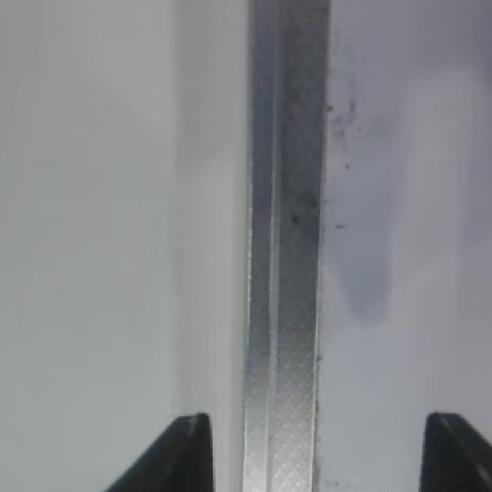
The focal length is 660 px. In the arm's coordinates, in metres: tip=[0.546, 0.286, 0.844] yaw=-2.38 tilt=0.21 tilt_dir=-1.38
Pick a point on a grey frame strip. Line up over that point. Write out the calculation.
Grey frame strip: at (288, 11)
Going straight down, the gripper lands at: (297, 390)
Error right in the image ≈ -0.003 m
Error up in the image ≈ 0.084 m
Image right, in the arm's axes = (cos(yaw), sin(yaw)) = (cos(-2.38), sin(-2.38)) = (-0.724, -0.690)
Image up, in the arm's axes = (-sin(yaw), cos(yaw)) = (0.690, -0.724)
Move = error right × image right + error up × image up = -0.003 × (-0.724, -0.690) + 0.084 × (0.690, -0.724) = (0.060, -0.059) m
Target = tip + move = (0.546, 0.286) + (0.060, -0.059) = (0.606, 0.227) m
Length of the move = √(0.060² + (-0.059)²) = 0.084 m
Lined up before moving (within 0.02 m)? 0.084 ≥ 0.02, so no
